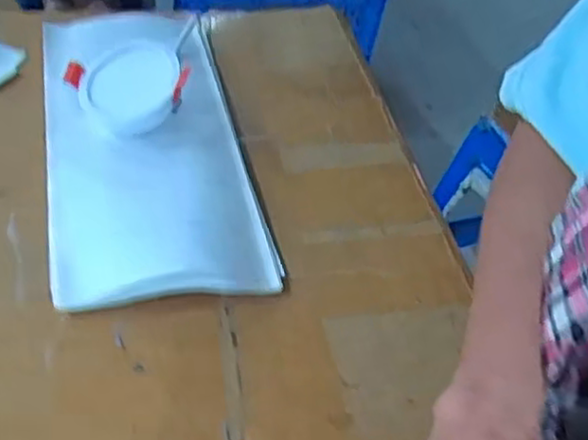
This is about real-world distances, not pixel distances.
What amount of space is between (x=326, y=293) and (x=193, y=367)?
94 mm

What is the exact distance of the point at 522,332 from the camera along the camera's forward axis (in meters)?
0.30

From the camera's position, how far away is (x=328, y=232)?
1.475ft

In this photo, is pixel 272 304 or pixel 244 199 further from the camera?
pixel 244 199

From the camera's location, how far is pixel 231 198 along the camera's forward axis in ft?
1.46

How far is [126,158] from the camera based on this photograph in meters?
0.46

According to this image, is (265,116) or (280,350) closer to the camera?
(280,350)

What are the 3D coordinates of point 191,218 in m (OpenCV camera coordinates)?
(-0.062, -0.001, 0.418)

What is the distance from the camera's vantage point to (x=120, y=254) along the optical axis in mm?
398

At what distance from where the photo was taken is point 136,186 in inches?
17.34

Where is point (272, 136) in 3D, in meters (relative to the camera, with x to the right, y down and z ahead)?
(-0.017, -0.061, 0.524)

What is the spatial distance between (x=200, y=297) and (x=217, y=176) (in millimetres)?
93

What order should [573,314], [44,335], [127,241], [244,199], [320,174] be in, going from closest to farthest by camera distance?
[573,314]
[44,335]
[127,241]
[244,199]
[320,174]

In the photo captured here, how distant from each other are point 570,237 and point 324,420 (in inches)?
6.34

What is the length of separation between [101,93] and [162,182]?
0.292 ft

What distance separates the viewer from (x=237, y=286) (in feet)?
1.32

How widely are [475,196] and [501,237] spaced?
88.1 centimetres

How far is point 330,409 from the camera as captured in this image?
359 millimetres

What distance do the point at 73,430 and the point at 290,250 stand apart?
0.17 m

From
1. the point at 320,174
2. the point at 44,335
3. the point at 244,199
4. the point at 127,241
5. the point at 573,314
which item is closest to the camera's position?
the point at 573,314

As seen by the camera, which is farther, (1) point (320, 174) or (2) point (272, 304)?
(1) point (320, 174)

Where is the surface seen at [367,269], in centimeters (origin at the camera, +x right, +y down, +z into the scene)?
(4.5, 3.1, 43.9)

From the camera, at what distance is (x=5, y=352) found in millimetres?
348
